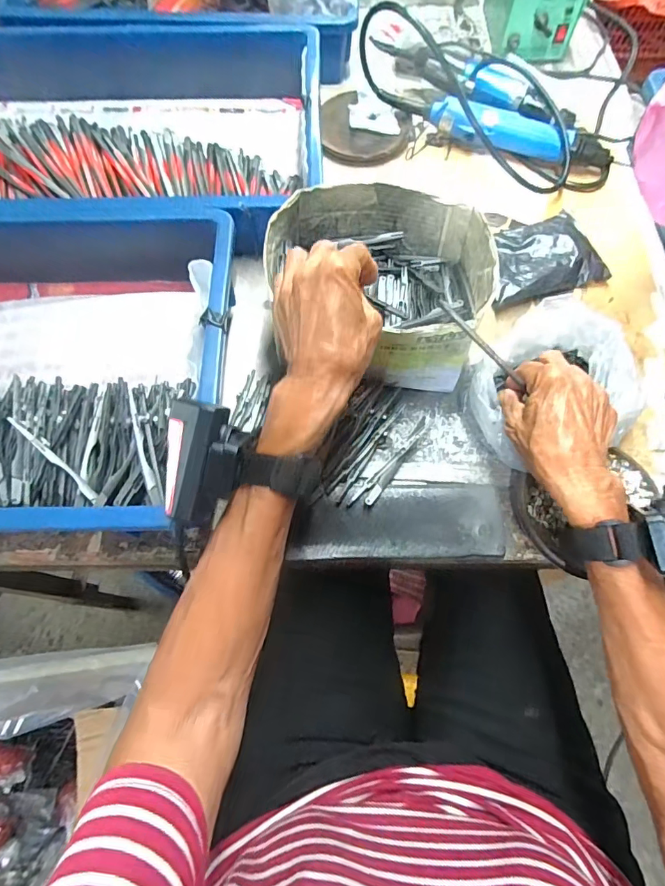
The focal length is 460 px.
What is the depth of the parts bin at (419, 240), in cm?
39.7
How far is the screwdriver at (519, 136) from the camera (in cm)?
51.9
